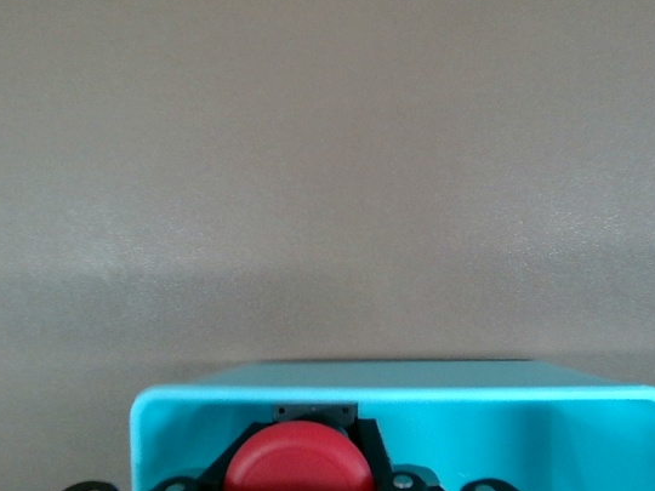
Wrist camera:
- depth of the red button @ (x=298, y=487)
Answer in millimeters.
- Around 111 millimeters.
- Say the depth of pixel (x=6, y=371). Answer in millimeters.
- Around 213 millimeters.
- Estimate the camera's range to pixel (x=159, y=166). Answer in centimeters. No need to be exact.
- Around 21 centimeters.
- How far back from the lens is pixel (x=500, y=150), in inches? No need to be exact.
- Around 8 inches.
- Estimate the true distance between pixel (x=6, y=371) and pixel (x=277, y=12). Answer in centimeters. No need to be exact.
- Around 20 centimeters.
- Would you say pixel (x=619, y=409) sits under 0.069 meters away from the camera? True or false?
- False.
